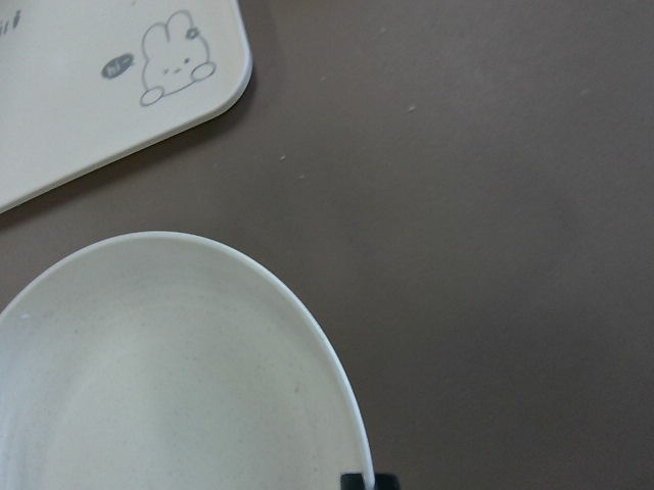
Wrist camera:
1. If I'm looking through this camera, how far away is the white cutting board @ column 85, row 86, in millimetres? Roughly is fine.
348 millimetres
